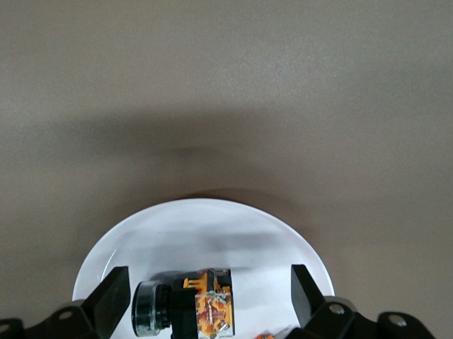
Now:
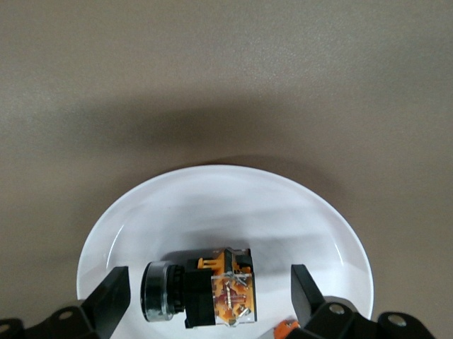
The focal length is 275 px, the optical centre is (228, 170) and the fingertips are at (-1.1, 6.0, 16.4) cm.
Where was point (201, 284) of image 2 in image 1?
[186, 302]
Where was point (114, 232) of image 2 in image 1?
[108, 255]
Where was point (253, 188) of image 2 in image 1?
[234, 217]
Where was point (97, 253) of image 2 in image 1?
[92, 274]
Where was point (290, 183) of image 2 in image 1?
[265, 215]
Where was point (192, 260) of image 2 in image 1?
[178, 280]
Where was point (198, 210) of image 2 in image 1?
[185, 236]
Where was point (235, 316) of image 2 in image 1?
[215, 331]
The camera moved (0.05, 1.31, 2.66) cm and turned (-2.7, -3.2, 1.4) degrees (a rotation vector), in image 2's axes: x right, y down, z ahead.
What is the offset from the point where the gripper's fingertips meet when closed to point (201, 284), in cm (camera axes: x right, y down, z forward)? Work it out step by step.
In image 1: (186, 302)
Lens distortion: small
Without the rotation = (186, 302) rotated by (2.7, 3.2, -1.4) degrees = (205, 286)
Parallax in x = 205 - 201 = 4 px, too small to triangulate
Depth ≈ 16.1 cm
Right of the camera = (x - centre x) * depth / focal length = (201 - 228) * 16.1 / 275 = -1.6 cm
Down from the camera = (y - centre y) * depth / focal length = (284 - 170) * 16.1 / 275 = 6.7 cm
From the fingertips = (right, down, depth) - fingertips = (-1.6, 6.7, 16.1) - (-1.1, 6.0, 16.4) = (-0.5, 0.7, -0.3) cm
Would the fingertips close on that exact spot? yes
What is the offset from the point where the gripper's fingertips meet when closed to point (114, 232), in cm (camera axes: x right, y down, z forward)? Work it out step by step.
In image 1: (108, 255)
Lens distortion: small
Without the rotation = (108, 255) rotated by (2.7, 3.2, -1.4) degrees = (129, 242)
Parallax in x = 129 - 114 = 15 px
Pixels from centre = 129 - 228 = -99 px
Depth = (focal length * move right - pixels from centre * move ahead) / parallax = (275 * 0.05 - (-99) * 2.66) / 15 = (13.75 - (-263.34)) / 15 = 277.09 / 15 = 18.5 cm
Right of the camera = (x - centre x) * depth / focal length = (114 - 228) * 18.5 / 275 = -7.7 cm
Down from the camera = (y - centre y) * depth / focal length = (232 - 170) * 18.5 / 275 = 4.2 cm
From the fingertips = (right, down, depth) - fingertips = (-7.7, 4.2, 18.5) - (-1.1, 6.0, 16.4) = (-6.6, -1.8, 2.1) cm
Would the fingertips close on that exact spot? no
